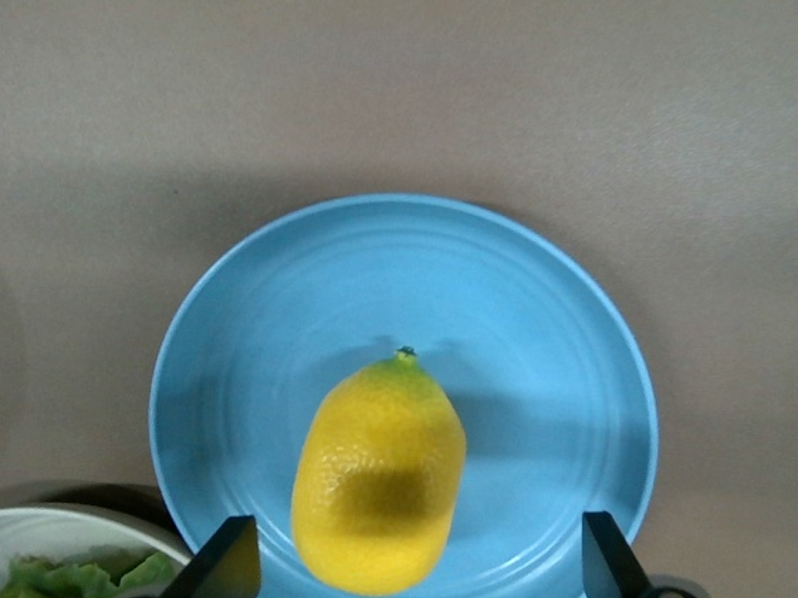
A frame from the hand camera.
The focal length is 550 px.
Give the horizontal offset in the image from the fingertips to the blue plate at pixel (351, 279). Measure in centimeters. Left 3.0 cm
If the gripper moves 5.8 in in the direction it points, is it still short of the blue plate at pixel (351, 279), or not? No
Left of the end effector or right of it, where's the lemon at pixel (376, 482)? Left
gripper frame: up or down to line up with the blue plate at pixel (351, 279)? Up
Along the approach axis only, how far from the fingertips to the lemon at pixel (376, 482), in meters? 0.013 m
